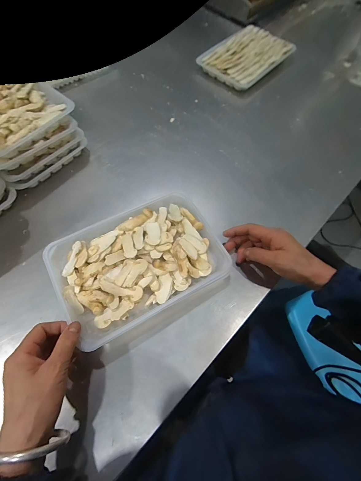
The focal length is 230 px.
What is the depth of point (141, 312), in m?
0.32
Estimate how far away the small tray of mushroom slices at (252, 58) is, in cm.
57.8
